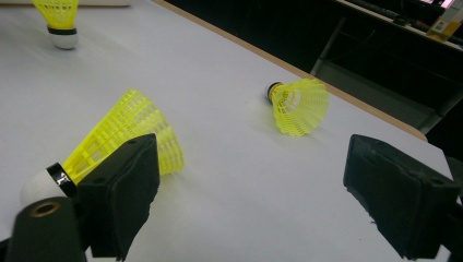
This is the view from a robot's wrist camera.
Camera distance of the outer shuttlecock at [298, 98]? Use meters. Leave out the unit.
0.284
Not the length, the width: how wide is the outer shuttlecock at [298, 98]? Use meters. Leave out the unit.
0.061
